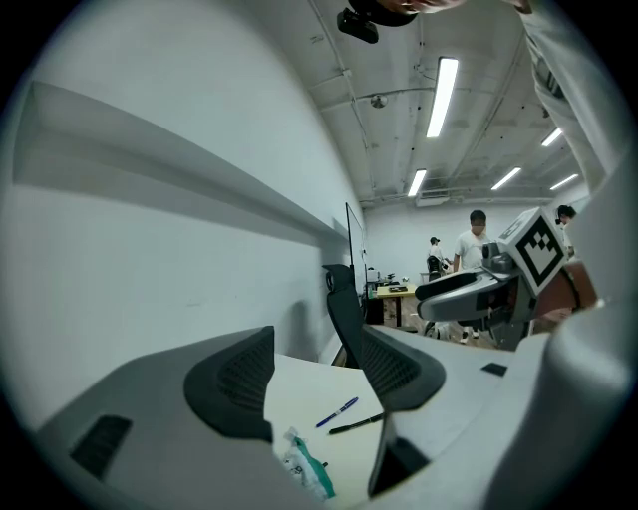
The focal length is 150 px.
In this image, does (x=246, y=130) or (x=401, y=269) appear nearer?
(x=246, y=130)

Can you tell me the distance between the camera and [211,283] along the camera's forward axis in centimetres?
45.5

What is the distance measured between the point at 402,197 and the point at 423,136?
2471 millimetres

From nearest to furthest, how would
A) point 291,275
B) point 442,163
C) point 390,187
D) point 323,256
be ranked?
point 291,275
point 323,256
point 442,163
point 390,187

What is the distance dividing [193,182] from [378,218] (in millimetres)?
5320

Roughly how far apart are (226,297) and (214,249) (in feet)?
0.607

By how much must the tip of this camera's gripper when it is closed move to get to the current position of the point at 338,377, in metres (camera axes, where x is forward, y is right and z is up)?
(0.320, 0.058, -0.379)

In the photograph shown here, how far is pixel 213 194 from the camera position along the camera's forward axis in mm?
477

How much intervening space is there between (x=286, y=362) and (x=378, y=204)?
5347mm

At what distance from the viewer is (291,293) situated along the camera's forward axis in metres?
0.924

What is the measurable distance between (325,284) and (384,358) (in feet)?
4.771

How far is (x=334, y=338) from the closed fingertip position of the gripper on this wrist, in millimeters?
1786

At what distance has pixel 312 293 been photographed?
119.6 centimetres

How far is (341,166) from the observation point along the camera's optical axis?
230.9 cm

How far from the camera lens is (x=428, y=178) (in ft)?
11.608

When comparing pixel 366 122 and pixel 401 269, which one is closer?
pixel 366 122

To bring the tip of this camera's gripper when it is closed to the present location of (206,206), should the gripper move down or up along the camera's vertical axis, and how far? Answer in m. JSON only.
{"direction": "up", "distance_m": 0.218}

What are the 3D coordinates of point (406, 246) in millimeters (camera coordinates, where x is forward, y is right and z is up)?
(4573, 2871, 197)

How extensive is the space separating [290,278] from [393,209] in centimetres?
508.4

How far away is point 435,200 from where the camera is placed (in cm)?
406.4

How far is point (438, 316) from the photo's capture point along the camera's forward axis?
13.7cm

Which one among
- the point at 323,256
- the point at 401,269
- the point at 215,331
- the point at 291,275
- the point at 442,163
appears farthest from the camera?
the point at 401,269

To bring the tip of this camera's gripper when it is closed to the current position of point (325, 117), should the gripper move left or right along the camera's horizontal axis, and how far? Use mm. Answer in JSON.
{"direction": "right", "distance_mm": 76}

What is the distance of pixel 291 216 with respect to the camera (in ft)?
3.104

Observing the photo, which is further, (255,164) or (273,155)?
(273,155)

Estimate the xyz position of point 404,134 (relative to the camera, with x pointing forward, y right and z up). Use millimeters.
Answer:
(2133, 1564, 2177)

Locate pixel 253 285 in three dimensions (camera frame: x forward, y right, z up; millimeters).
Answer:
(641, -298, -150)
